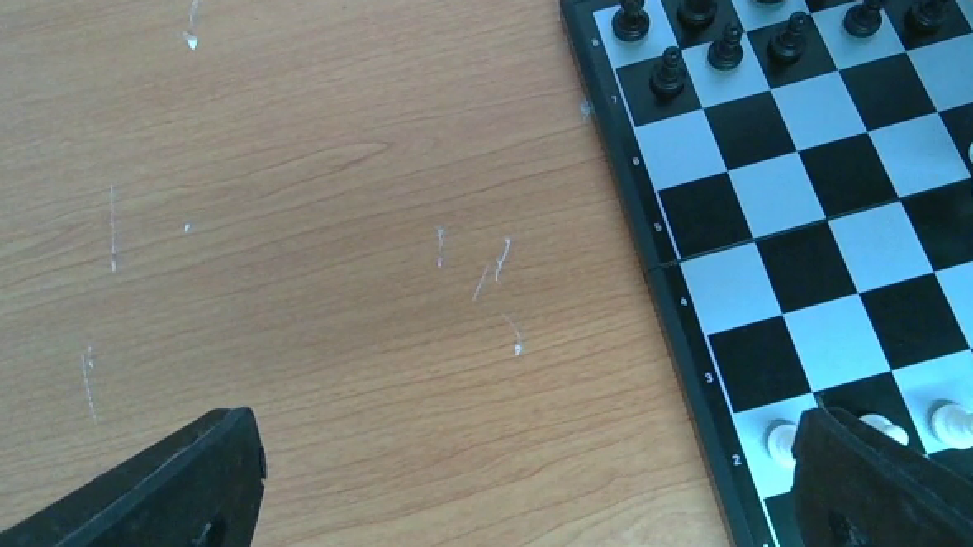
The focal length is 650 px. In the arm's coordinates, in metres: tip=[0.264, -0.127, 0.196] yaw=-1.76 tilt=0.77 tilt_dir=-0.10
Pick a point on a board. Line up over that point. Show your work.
Board: at (828, 266)
Going straight down, the gripper lands at: (567, 442)
Error right in the image ≈ 0.108 m
Error up in the image ≈ 0.067 m
Image right, in the arm's axes = (cos(yaw), sin(yaw)) = (cos(-1.76), sin(-1.76)) = (-0.188, -0.982)
Image up, in the arm's axes = (-sin(yaw), cos(yaw)) = (0.982, -0.188)
Move = error right × image right + error up × image up = 0.108 × (-0.188, -0.982) + 0.067 × (0.982, -0.188) = (0.045, -0.119) m
Goal = tip + move = (0.264, -0.127) + (0.045, -0.119) = (0.309, -0.246) m
Distance to move = √(0.045² + (-0.119)²) = 0.127 m
Already lined up (within 0.02 m)? 0.127 ≥ 0.02, so no
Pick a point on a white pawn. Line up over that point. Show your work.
White pawn: at (960, 428)
Going straight down, the gripper lands at: (567, 442)
Error right in the image ≈ 0.144 m
Error up in the image ≈ 0.003 m
Image right, in the arm's axes = (cos(yaw), sin(yaw)) = (cos(-1.76), sin(-1.76)) = (-0.188, -0.982)
Image up, in the arm's axes = (-sin(yaw), cos(yaw)) = (0.982, -0.188)
Move = error right × image right + error up × image up = 0.144 × (-0.188, -0.982) + 0.003 × (0.982, -0.188) = (-0.024, -0.142) m
Goal = tip + move = (0.264, -0.127) + (-0.024, -0.142) = (0.240, -0.269) m
Distance to move = √((-0.024)² + (-0.142)²) = 0.144 m
Already lined up (within 0.02 m)? 0.144 ≥ 0.02, so no
